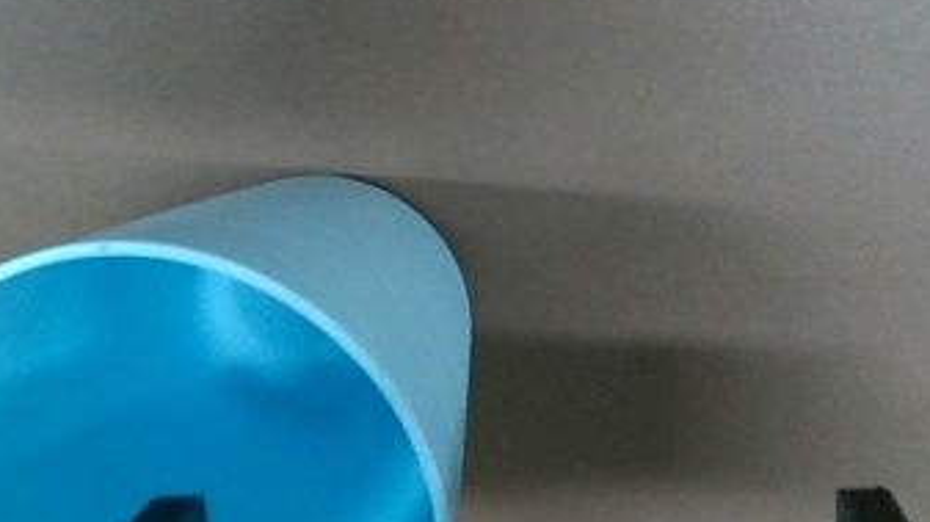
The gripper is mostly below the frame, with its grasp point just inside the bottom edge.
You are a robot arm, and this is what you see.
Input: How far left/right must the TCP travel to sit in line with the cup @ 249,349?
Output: Estimate: 5.9 centimetres to the left.
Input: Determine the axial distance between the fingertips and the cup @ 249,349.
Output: 5.4 centimetres forward.
